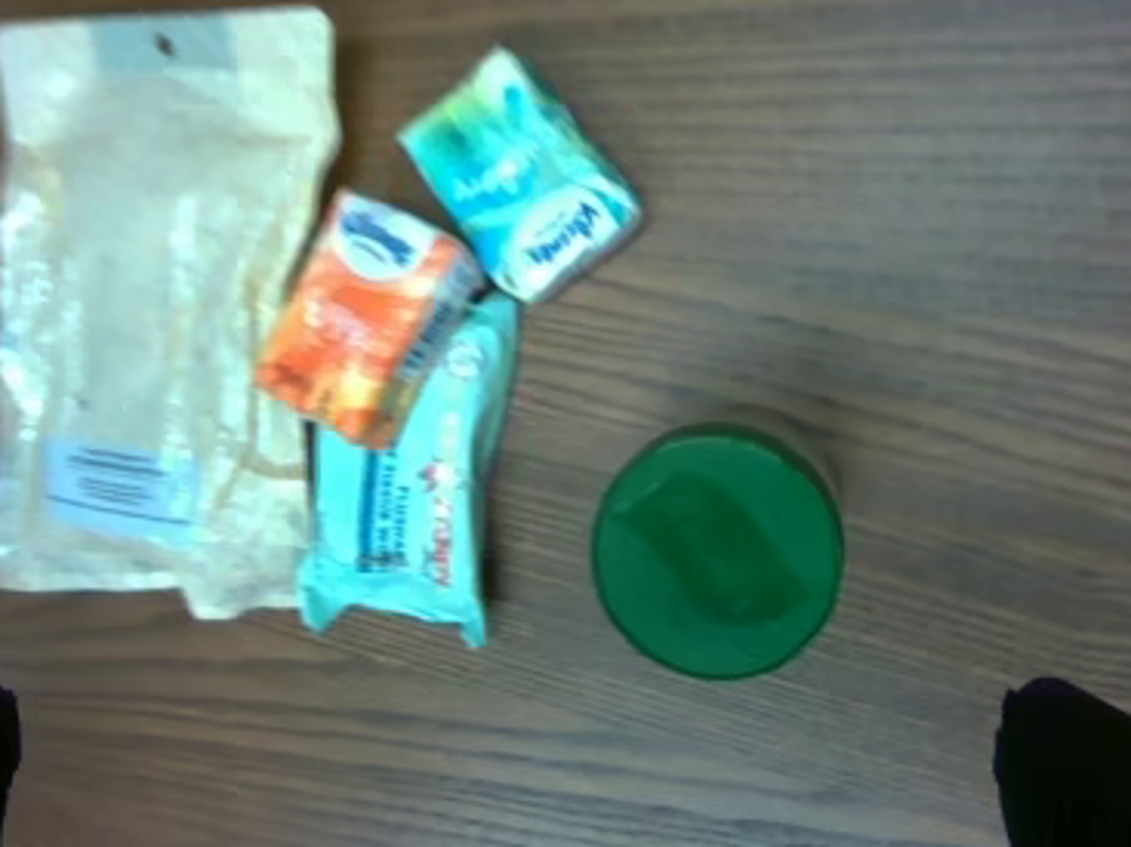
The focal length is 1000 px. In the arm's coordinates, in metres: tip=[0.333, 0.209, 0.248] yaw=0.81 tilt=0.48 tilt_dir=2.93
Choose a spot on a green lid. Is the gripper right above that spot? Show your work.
Green lid: at (722, 515)
Going straight down, the gripper lands at: (702, 480)
Error right in the image ≈ 0.005 m
Error up in the image ≈ -0.009 m
Image right, in the arm's axes = (cos(yaw), sin(yaw)) = (cos(0.81), sin(0.81)) = (0.689, 0.724)
Image up, in the arm's axes = (-sin(yaw), cos(yaw)) = (-0.724, 0.689)
Move = error right × image right + error up × image up = 0.005 × (0.689, 0.724) + (-0.009) × (-0.724, 0.689) = (0.010, -0.003) m
New position = tip + move = (0.333, 0.209) + (0.010, -0.003) = (0.343, 0.206) m
Length of the move = √(0.010² + (-0.003)²) = 0.010 m
Lined up (within 0.02 m)? 0.010 < 0.02, so yes
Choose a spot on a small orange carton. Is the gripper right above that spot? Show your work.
Small orange carton: at (392, 275)
Going straight down, the gripper lands at: (702, 480)
Error right in the image ≈ -0.105 m
Error up in the image ≈ 0.056 m
Image right, in the arm's axes = (cos(yaw), sin(yaw)) = (cos(0.81), sin(0.81)) = (0.689, 0.724)
Image up, in the arm's axes = (-sin(yaw), cos(yaw)) = (-0.724, 0.689)
Move = error right × image right + error up × image up = -0.105 × (0.689, 0.724) + 0.056 × (-0.724, 0.689) = (-0.113, -0.037) m
New position = tip + move = (0.333, 0.209) + (-0.113, -0.037) = (0.220, 0.172) m
Length of the move = √((-0.113)² + (-0.037)²) = 0.119 m
Lined up (within 0.02 m)? 0.119 ≥ 0.02, so no
